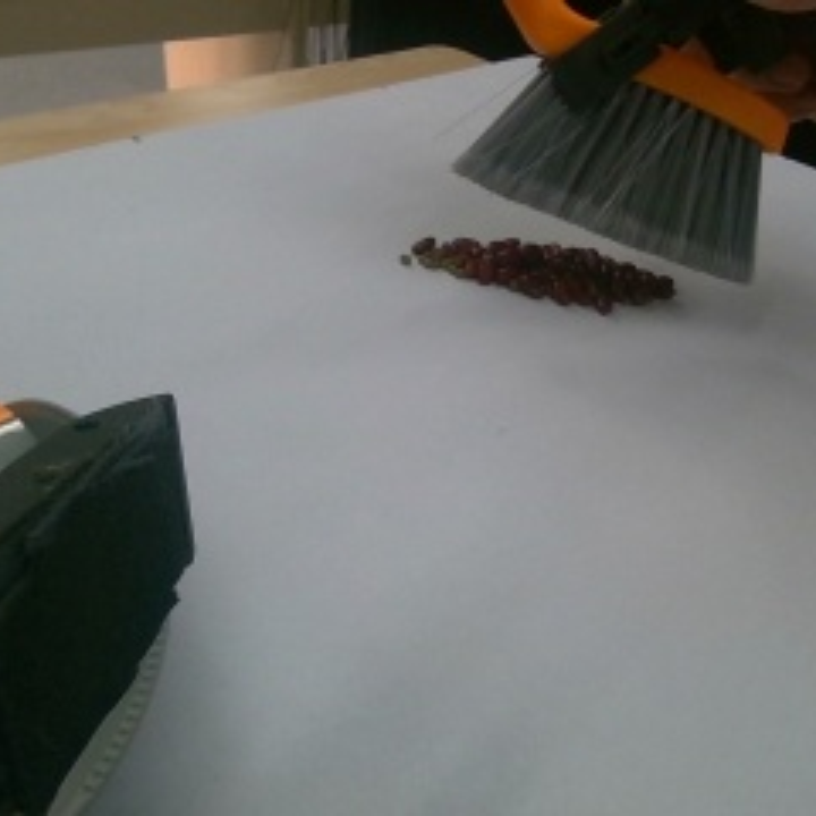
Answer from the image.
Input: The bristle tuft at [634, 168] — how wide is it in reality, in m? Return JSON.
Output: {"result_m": 0.061}
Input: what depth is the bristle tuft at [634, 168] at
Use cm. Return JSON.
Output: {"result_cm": 30.8}
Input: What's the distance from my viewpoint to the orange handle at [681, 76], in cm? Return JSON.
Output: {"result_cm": 29.5}
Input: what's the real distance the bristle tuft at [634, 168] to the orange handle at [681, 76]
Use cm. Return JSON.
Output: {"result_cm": 3.9}
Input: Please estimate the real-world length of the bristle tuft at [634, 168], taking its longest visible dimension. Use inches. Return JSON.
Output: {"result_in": 4.7}
